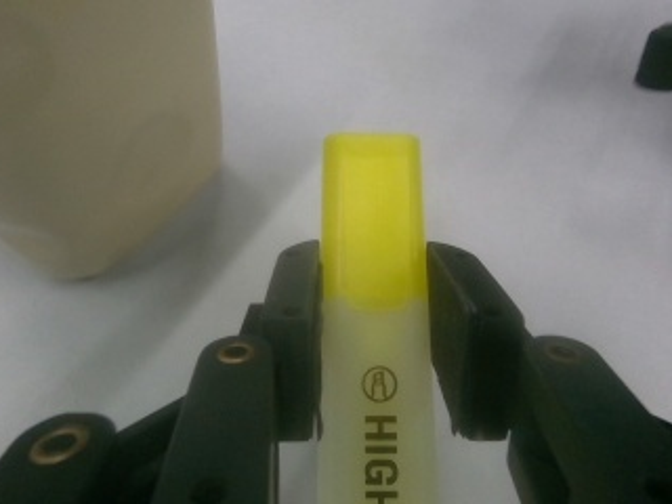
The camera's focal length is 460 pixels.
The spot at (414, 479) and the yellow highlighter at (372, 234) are 0.043m apart.
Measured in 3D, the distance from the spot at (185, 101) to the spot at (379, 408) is 0.103m.
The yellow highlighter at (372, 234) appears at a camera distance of 0.085m.
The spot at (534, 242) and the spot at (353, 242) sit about 0.133m from each other.
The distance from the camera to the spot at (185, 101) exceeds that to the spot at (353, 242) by 0.048m.
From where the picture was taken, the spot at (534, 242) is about 0.192m away.
